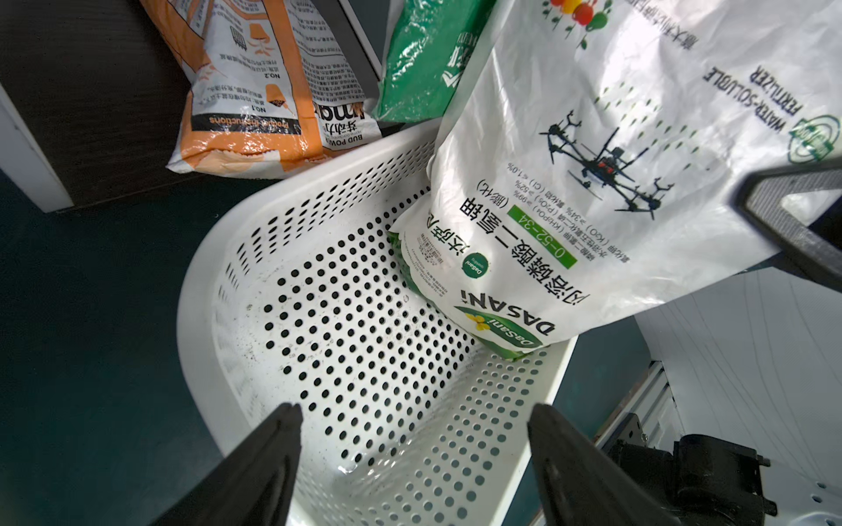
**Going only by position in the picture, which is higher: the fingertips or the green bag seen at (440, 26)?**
the green bag seen at (440, 26)

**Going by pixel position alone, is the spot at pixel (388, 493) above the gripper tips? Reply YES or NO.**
NO

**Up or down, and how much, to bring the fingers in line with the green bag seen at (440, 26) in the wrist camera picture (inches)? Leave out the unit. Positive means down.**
-5

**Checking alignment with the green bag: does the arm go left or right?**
right

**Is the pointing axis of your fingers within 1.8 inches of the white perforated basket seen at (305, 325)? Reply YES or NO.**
NO

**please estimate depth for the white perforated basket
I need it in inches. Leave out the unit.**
9

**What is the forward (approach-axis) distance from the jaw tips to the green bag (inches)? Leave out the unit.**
5

